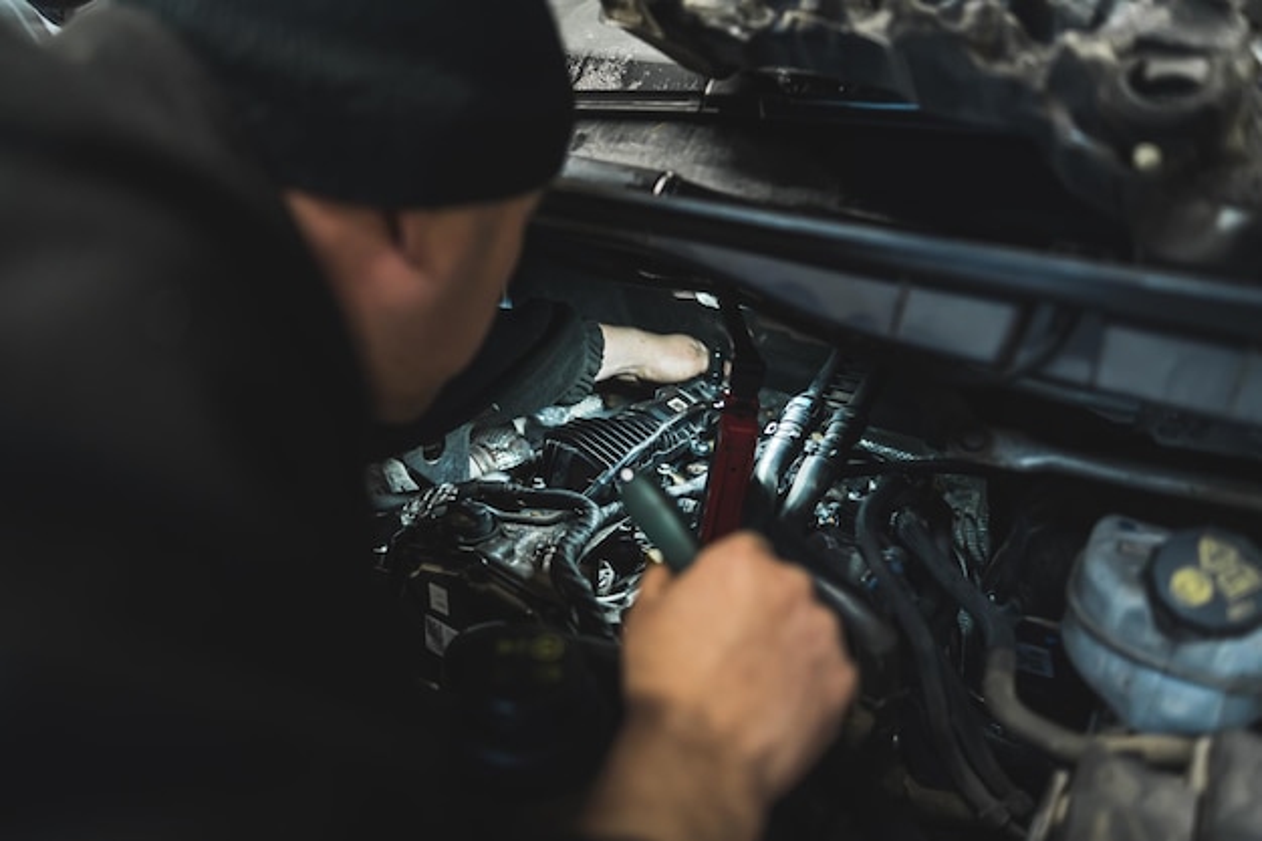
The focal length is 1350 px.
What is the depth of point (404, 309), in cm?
72.6
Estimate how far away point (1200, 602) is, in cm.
77.5
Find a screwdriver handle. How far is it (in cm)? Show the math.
Location: (660, 521)
Opposite edges: (623, 470), (690, 563)
Apparent size = sqrt((690 - 623)^2 + (563 - 470)^2) = 115 px
Physical size ≈ 7.3 cm
Distance = focal length * physical size / apparent size = 1350 * 7.3 / 115 = 85.7 cm
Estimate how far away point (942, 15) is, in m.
0.78
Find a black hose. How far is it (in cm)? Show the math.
Location: (920, 654)
Opposite edges: (867, 497), (988, 823)
Apparent size = sqrt((988 - 867)^2 + (823 - 497)^2) = 348 px
Physical size ≈ 24.0 cm
Distance = focal length * physical size / apparent size = 1350 * 24.0 / 348 = 93.1 cm
